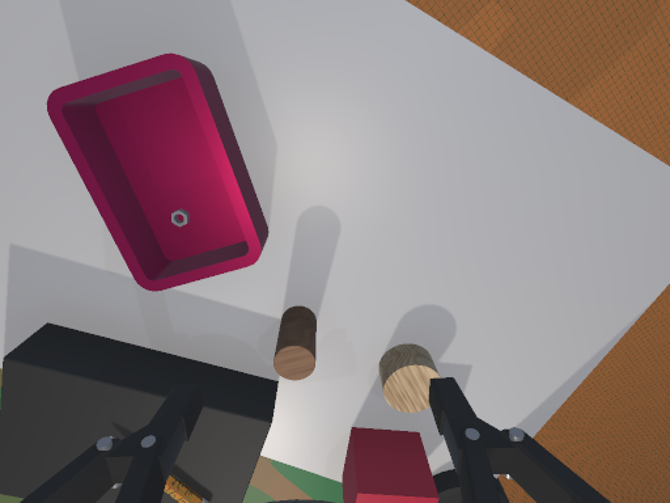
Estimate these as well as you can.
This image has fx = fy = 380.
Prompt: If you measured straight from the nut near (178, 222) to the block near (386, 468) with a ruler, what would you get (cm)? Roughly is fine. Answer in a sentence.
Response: The block near (386, 468) lies at a distance from the nut near (178, 222) of about 23cm.

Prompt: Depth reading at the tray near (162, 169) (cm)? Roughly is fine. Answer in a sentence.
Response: From the viewpoint of this photo, the tray near (162, 169) is 24cm away.

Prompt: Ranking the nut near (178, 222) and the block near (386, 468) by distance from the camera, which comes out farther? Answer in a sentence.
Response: Looking at the nut near (178, 222) and the block near (386, 468), the one further back is the block.

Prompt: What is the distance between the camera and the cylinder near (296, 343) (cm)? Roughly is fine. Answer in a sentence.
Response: Relative to the camera, the cylinder near (296, 343) sits at a depth of 23cm.

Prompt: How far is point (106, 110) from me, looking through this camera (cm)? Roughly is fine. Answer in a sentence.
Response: The camera is separated from point (106, 110) by 22cm.

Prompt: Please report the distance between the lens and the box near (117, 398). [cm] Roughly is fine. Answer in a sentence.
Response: As far as I can tell, the box near (117, 398) is 25cm from the camera.

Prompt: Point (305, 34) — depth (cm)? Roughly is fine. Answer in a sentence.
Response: Point (305, 34) is at a depth of 22cm.

